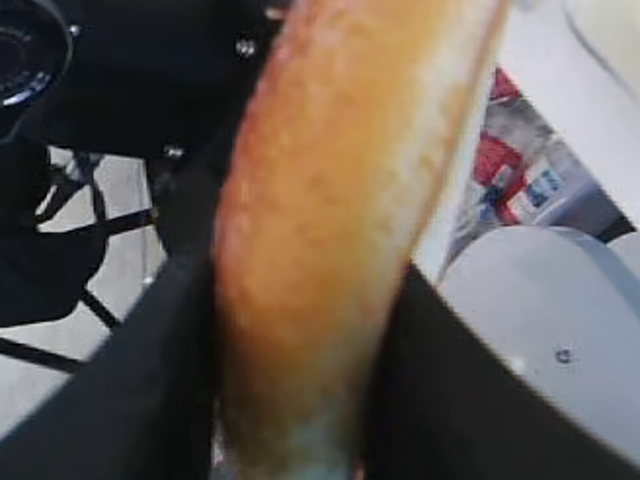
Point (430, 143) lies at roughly 100 millimeters from the camera.
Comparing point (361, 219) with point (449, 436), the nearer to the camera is point (449, 436).
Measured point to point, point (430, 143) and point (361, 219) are 11 millimeters apart.
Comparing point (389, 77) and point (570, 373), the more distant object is point (570, 373).
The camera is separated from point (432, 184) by 102 millimeters.
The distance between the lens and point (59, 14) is 369 millimeters.
